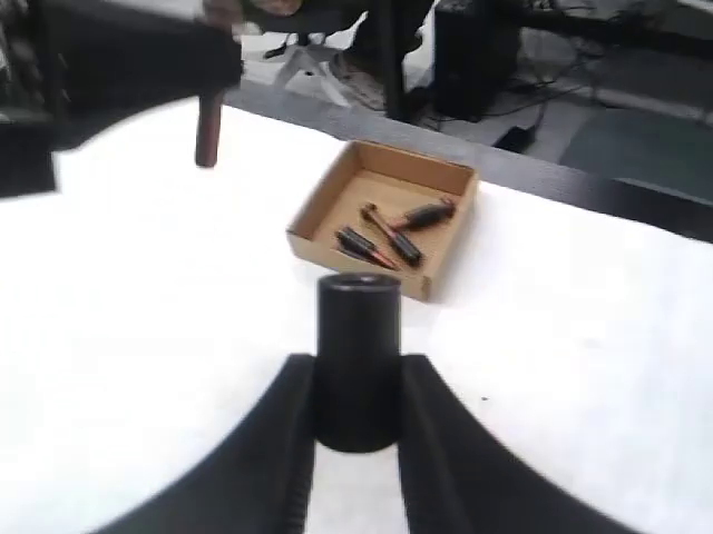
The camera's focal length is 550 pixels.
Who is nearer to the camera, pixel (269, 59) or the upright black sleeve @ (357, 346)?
The upright black sleeve @ (357, 346)
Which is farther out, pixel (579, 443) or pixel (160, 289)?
Pixel (160, 289)
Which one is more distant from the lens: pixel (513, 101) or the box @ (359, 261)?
Pixel (513, 101)
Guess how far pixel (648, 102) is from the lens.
Roughly 183.7 centimeters
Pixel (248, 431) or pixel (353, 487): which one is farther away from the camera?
Pixel (353, 487)
